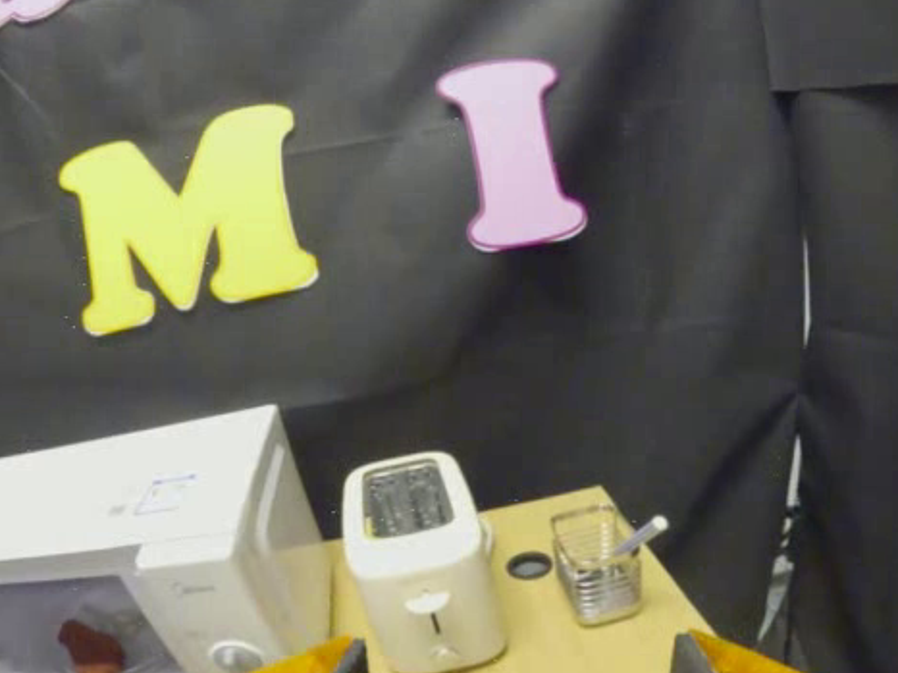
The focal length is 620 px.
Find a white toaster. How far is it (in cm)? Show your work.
Location: (419, 535)
Opposite edges: (352, 576), (490, 553)
Span in pixels = sqrt((490 - 352)^2 + (576 - 553)^2) = 140 px
Actual span: about 12.3 cm
Distance from the camera = focal length * actual span / span in pixels = 620 * 12.3 / 140 = 54.5 cm
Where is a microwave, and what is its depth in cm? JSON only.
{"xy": [135, 535], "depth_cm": 40.8}
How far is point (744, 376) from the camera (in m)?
0.975
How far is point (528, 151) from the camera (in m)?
0.795
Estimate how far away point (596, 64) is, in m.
0.760
